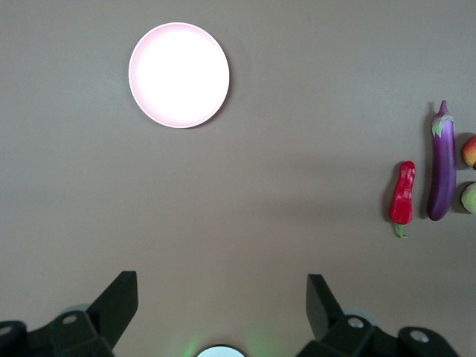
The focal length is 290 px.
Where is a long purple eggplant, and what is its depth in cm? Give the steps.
Pixel: (443, 185)
Edge pixels: (441, 218), (446, 104)
Span in pixels = √((446 - 441)² + (218 - 104)²) = 114 px
Physical span ≈ 23.8 cm
Depth = focal length × physical span / span in pixels = 290 × 23.8 / 114 = 60.5 cm
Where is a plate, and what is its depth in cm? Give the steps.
Pixel: (179, 71)
Edge pixels: (179, 22), (179, 127)
Span in pixels = 127 - 22 = 105 px
Physical span ≈ 19.8 cm
Depth = focal length × physical span / span in pixels = 290 × 19.8 / 105 = 54.7 cm
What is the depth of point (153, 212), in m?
0.643
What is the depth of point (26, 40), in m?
0.575
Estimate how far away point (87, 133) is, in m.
0.610
